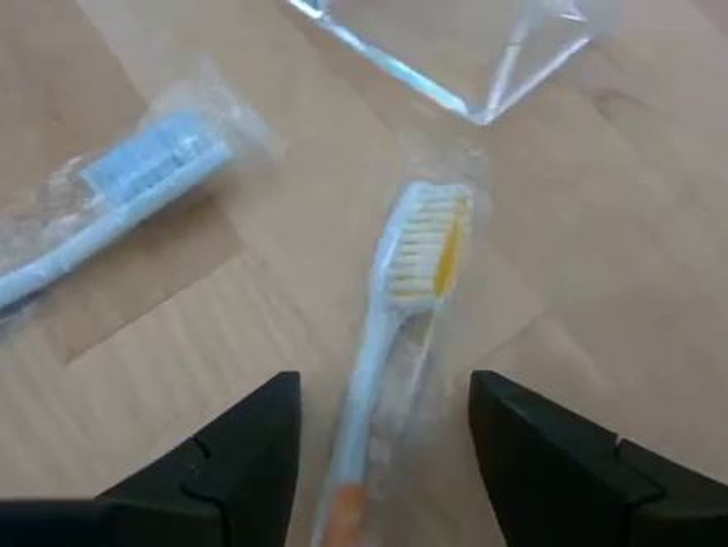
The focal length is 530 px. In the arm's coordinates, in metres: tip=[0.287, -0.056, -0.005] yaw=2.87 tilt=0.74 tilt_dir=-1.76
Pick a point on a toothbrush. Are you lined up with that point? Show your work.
Toothbrush: pixel (174, 154)
Spot straight below the gripper: (383, 396)
Error right in the picture ≈ -0.049 m
Error up in the picture ≈ 0.056 m
Picture right, in the arm's axes = (cos(yaw), sin(yaw)) = (cos(2.87), sin(2.87)) = (-0.963, 0.268)
Picture up, in the arm's axes = (-sin(yaw), cos(yaw)) = (-0.268, -0.963)
Move = error right × picture right + error up × picture up = -0.049 × (-0.963, 0.268) + 0.056 × (-0.268, -0.963) = (0.032, -0.067) m
Target = tip + move = (0.287, -0.056) + (0.032, -0.067) = (0.319, -0.123) m
Length of the move = √(0.032² + (-0.067)²) = 0.074 m
Lined up (within 0.02 m)? 0.074 ≥ 0.02, so no
